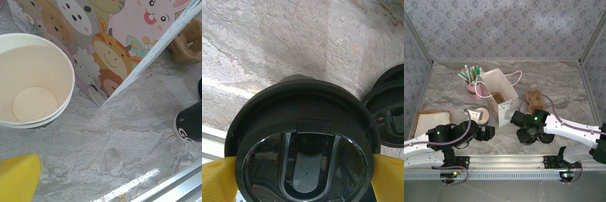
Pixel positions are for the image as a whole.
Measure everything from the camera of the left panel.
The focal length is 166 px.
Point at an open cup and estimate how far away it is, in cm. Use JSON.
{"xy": [25, 80], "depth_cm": 22.1}
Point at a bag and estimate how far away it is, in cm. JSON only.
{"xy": [122, 38], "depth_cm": 15.1}
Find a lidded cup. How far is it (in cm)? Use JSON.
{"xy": [198, 122], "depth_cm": 26.5}
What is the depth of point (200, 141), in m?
0.29
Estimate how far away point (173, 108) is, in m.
0.35
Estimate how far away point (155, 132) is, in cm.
31.9
